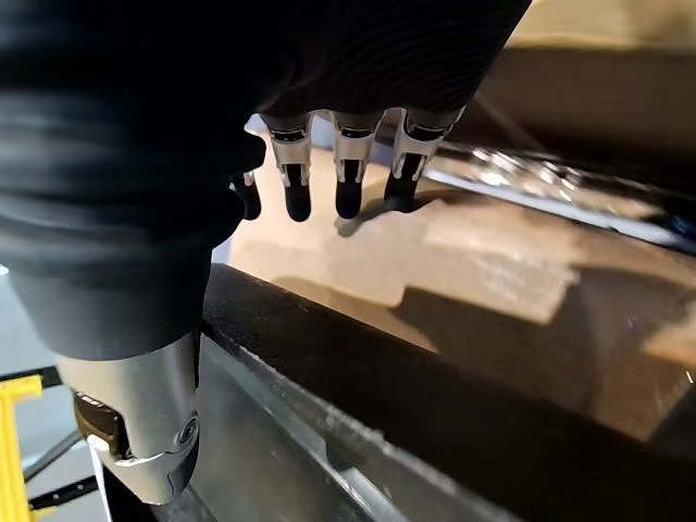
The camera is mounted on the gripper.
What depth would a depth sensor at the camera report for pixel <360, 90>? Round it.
8 centimetres

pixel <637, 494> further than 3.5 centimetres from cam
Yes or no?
yes

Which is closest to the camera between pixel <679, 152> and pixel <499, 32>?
pixel <499, 32>

